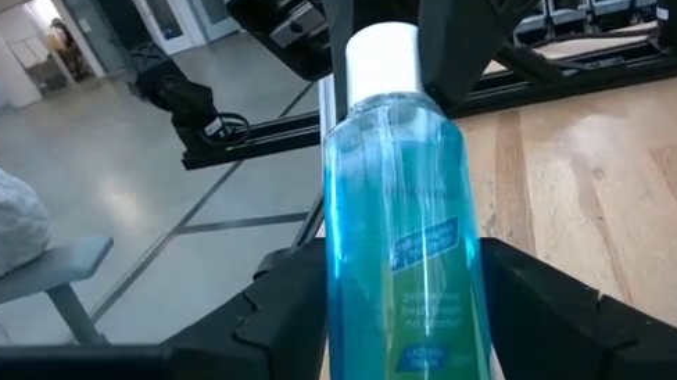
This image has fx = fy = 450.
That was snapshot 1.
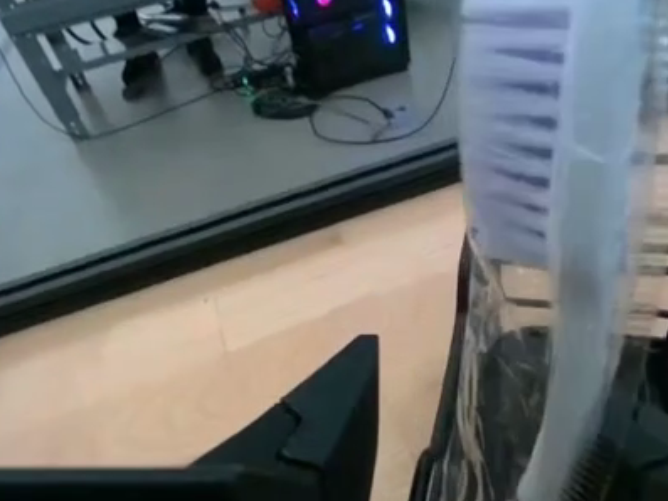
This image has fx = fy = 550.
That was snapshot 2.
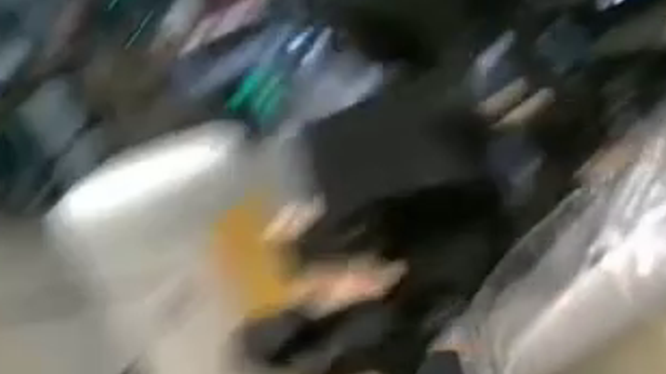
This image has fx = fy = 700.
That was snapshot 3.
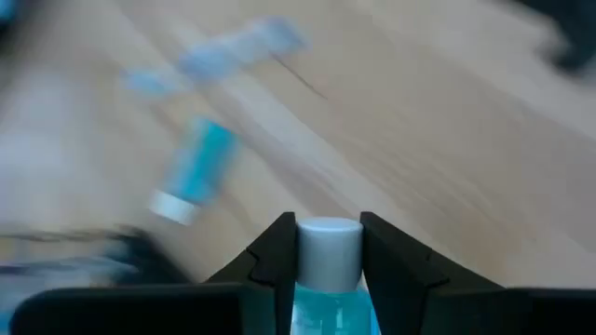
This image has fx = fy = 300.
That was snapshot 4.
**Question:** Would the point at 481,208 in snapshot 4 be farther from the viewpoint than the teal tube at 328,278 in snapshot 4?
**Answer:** yes

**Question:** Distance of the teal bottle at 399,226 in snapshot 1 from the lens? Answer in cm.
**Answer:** about 9.1 cm

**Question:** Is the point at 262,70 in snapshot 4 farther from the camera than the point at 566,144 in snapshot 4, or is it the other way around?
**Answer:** the point at 262,70 in snapshot 4

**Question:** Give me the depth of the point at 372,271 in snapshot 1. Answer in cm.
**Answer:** about 9.0 cm

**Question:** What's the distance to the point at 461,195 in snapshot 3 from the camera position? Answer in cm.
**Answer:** about 22.8 cm

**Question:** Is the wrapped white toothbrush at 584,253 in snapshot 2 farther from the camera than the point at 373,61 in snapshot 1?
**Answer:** no

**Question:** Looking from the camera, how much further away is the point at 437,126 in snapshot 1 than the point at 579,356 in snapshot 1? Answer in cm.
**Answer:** about 3.7 cm

